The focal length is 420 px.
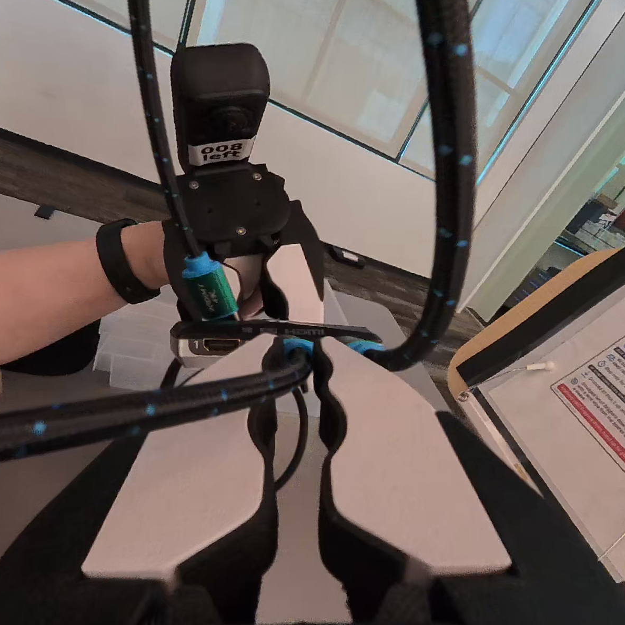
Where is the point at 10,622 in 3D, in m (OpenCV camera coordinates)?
(-0.041, 0.042, 0.052)

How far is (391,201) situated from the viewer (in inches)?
132.01

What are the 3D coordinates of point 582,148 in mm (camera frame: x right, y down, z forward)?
(1780, -1046, 2994)

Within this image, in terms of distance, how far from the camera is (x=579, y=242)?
11.236ft

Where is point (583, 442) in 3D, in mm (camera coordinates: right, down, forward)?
(248, 122, 379)

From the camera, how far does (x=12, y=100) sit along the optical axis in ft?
7.97

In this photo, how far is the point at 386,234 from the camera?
3502mm

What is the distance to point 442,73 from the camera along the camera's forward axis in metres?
0.07

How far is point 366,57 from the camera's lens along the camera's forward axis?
2.84m

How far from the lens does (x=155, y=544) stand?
6.2 centimetres

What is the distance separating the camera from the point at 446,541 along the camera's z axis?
64 millimetres

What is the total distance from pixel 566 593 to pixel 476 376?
0.46 metres

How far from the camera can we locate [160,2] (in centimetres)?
243.8
